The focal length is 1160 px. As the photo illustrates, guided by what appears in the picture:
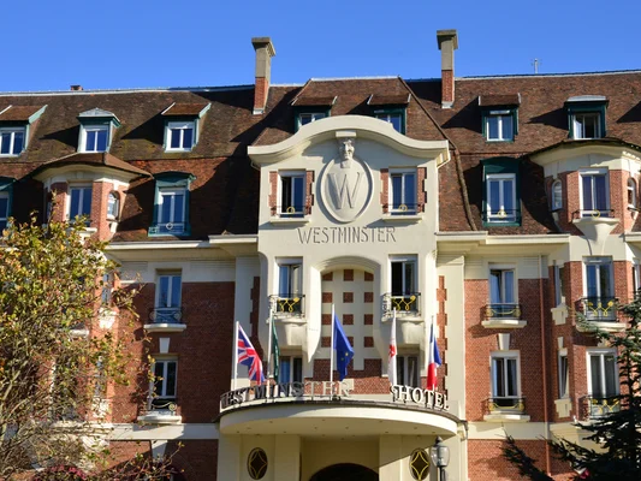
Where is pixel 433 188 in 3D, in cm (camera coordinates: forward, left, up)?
(3688, -360, 166)

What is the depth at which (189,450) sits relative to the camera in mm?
36381

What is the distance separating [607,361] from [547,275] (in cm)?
338

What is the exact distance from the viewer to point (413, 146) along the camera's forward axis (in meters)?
36.9

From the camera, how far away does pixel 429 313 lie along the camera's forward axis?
35.6m

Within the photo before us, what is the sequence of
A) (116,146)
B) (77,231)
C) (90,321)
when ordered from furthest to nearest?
(116,146)
(90,321)
(77,231)

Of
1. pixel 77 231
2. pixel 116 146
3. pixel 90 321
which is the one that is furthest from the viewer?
pixel 116 146

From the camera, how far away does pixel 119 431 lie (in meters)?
36.8

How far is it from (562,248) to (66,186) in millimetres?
16540

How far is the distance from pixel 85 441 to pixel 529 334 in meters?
14.3

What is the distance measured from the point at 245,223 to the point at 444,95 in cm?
910

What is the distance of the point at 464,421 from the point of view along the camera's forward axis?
1389 inches

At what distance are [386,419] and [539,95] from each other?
47.9ft

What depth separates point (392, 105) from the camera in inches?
1570

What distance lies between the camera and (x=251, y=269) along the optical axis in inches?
1485

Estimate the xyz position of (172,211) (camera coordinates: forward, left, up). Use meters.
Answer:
(39.26, 5.00, 1.00)

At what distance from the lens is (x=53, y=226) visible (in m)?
28.4

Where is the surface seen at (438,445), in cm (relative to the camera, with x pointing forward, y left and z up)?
(2710, -276, -479)

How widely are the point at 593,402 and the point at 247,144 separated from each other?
14.7m

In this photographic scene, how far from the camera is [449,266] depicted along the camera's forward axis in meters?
37.0

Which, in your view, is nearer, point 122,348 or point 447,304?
point 122,348

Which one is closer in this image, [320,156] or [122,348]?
[122,348]
